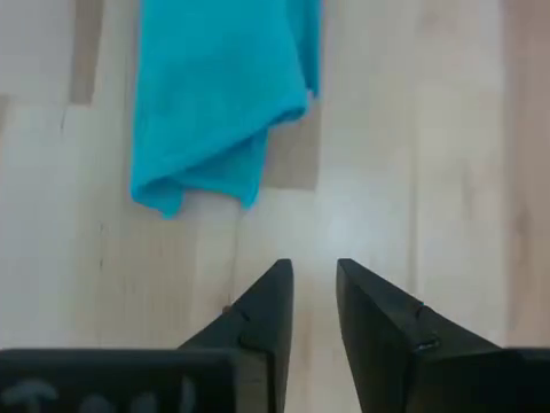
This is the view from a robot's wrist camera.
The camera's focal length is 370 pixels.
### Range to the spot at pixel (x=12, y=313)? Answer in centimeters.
approximately 13.0 cm

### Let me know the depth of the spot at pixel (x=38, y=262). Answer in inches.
approximately 5.3 in

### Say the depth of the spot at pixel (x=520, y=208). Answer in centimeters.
approximately 16.9 cm

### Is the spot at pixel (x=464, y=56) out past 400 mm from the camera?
no

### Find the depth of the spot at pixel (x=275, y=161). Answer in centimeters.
approximately 15.2 cm

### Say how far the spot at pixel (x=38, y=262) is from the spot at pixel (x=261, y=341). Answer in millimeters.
approximately 111 mm

